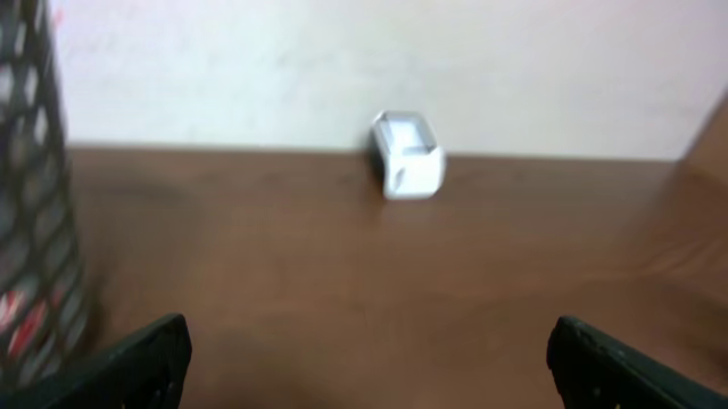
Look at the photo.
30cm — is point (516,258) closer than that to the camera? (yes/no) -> No
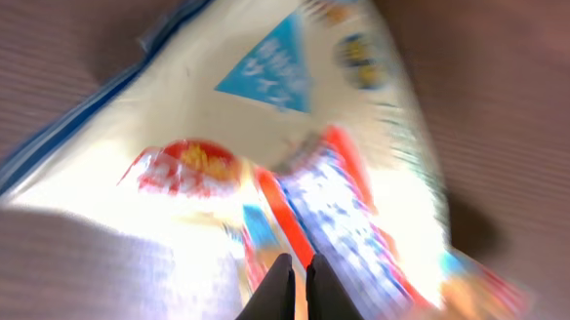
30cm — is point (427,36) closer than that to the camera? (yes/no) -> Yes
